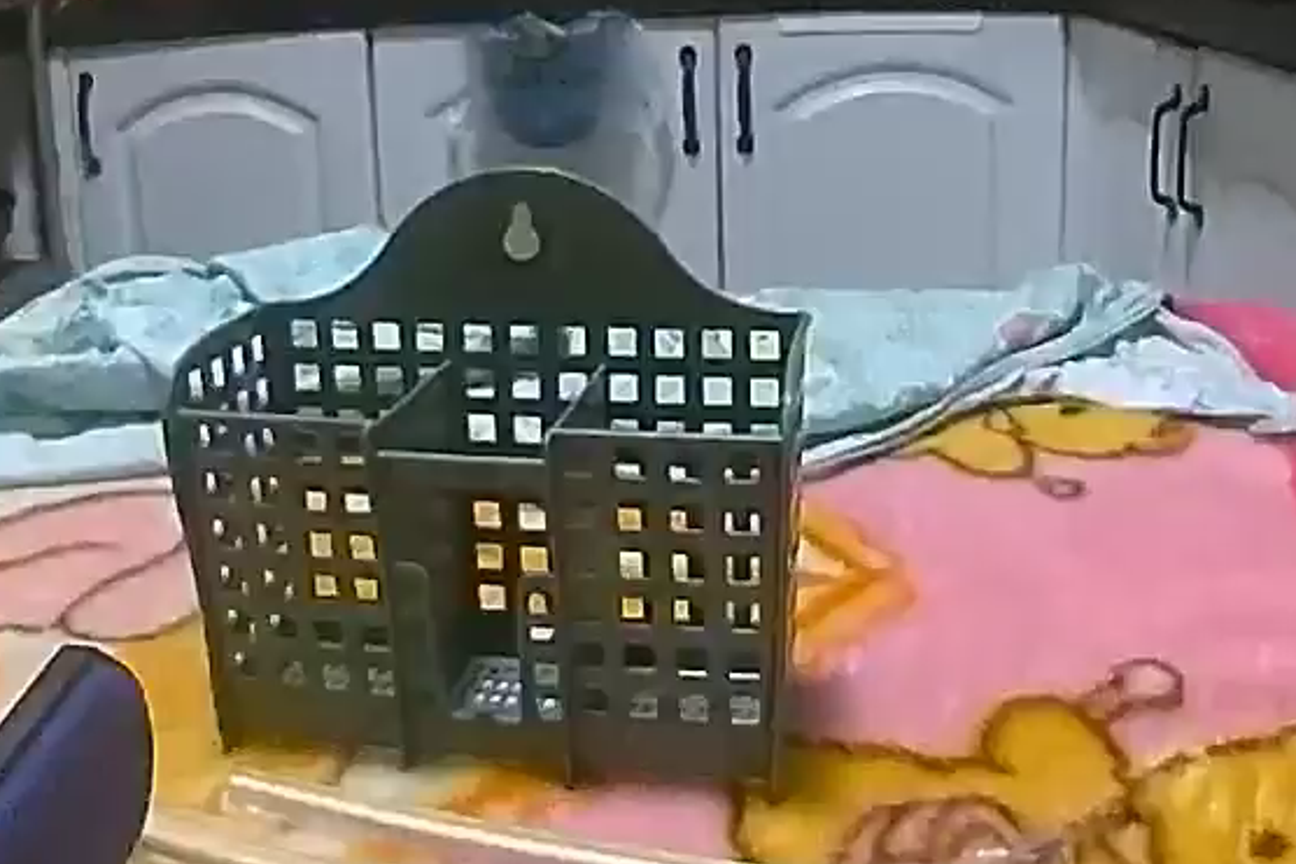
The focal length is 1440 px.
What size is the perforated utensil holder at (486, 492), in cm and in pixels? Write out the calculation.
Actual size: about 17.4 cm
Edges: (466, 756), (499, 172)
Apparent size = sqrt((499 - 466)^2 + (756 - 172)^2) = 585 px
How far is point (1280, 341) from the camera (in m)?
0.76
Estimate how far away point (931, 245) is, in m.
1.69
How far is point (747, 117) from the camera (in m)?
1.65
